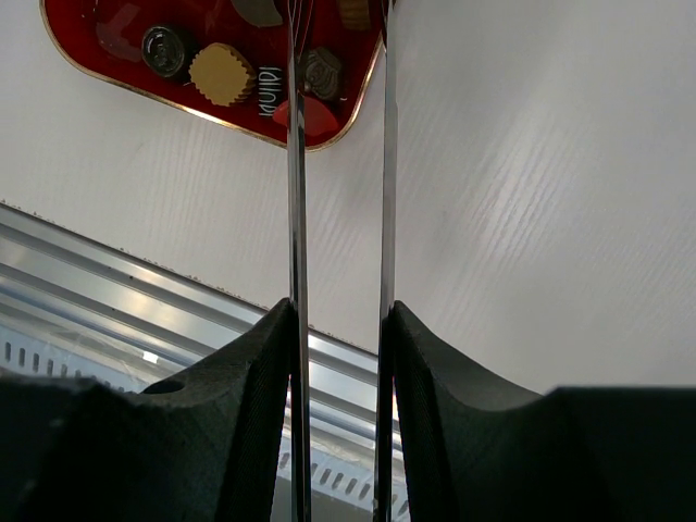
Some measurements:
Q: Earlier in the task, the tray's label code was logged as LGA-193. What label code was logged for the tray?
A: LGA-193
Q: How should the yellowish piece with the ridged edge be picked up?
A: Close the fingers gently on opposite sides of its ridged edge and lift it straight up, keeping clear of the items beside it.
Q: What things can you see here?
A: A red tray with a gold rim holding several small items, a pale wood-grain surface, silvery metal rails, and the dark gripper with two long, thin metal fingers.
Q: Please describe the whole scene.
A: The camera looks down at a pale surface with a faint wood grain, where a red tray with a gold rim sits at the top left, partly out of view. The tray holds several small items, including a yellowish piece with a ridged edge and a dark round one. Silvery metal rails run across the lower left, and a dark gripper with two long, thin metal fingers reaches in from the bottom.
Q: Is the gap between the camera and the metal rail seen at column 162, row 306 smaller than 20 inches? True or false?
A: True
